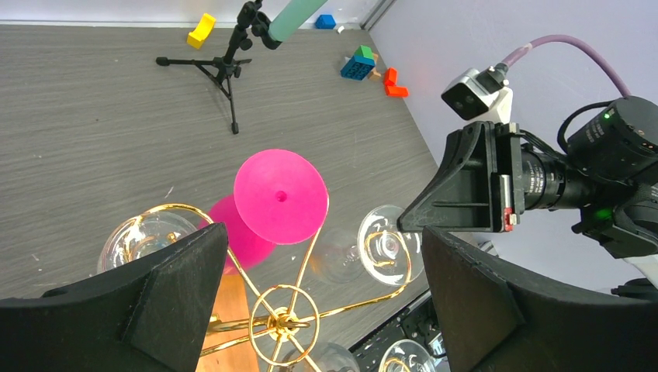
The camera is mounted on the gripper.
i need the depth for the surface at (420, 91)
Give it in inches. 37.0
Depth to the surface at (147, 273), please. Give it in inches. 3.4
Distance of the surface at (83, 227) from the lens in inches? 18.6
Distance from camera to the surface at (331, 149): does it exceed 20 in? (yes/no) yes
Estimate depth: the surface at (572, 48). Give it in inches. 26.1
I want to know how far the surface at (509, 31) is from the camera. Give it in inches. 29.0
